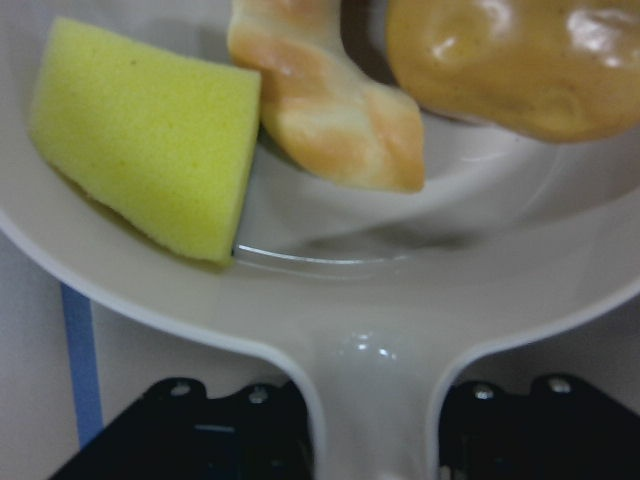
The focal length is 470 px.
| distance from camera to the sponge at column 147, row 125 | 14 cm |
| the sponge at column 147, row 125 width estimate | 7 cm |
